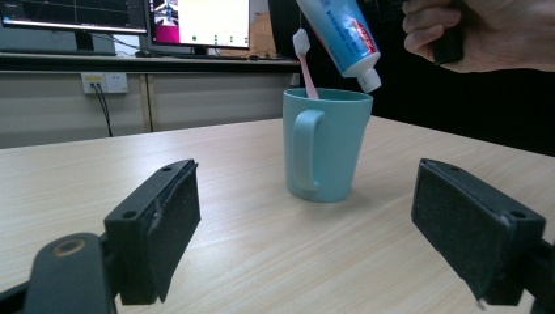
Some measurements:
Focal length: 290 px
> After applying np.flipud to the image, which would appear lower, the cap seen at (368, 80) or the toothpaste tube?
the toothpaste tube
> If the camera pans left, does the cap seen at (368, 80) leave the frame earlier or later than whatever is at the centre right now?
earlier
